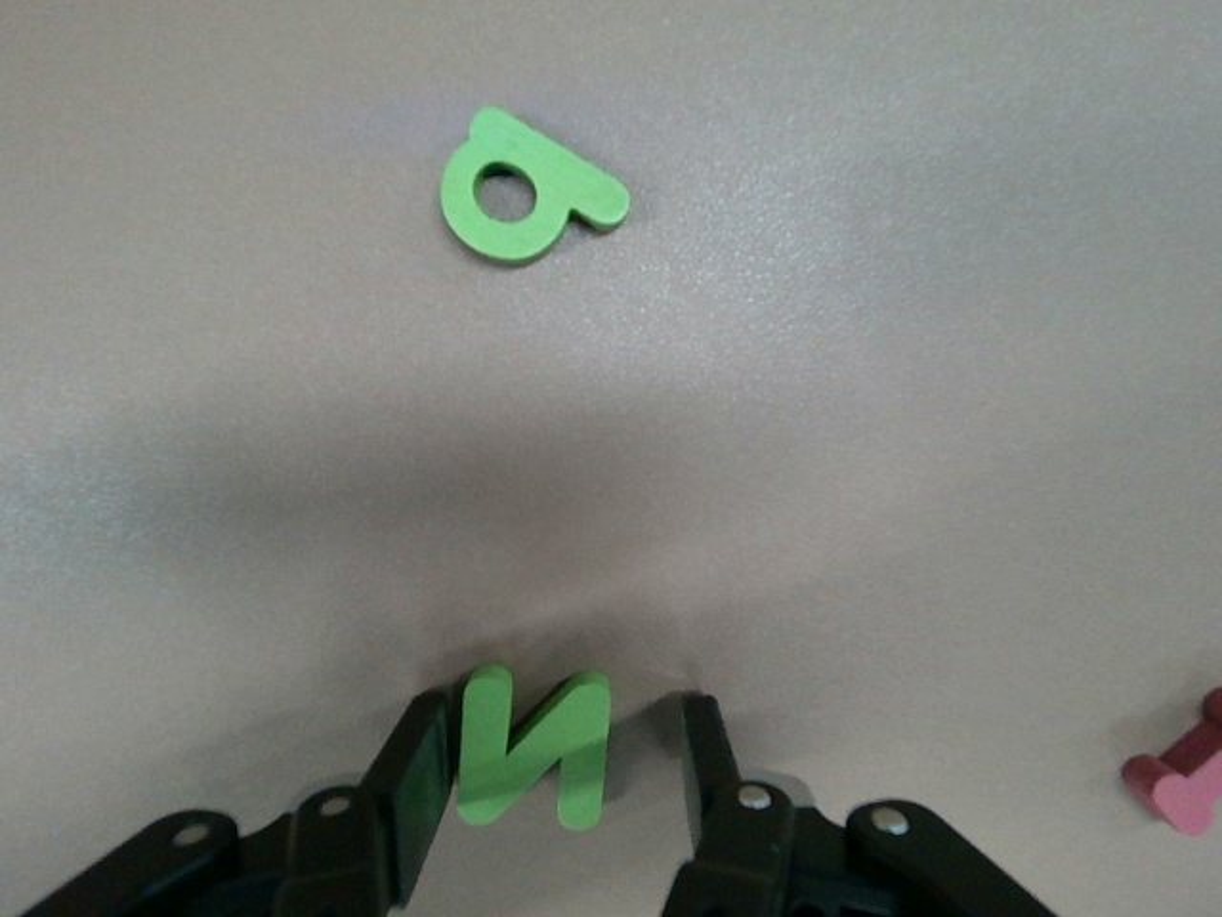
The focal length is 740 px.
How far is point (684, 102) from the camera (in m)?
0.140
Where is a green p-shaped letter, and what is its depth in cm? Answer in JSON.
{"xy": [569, 186], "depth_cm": 13.5}
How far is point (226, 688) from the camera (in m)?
0.149
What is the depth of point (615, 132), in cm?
14.0
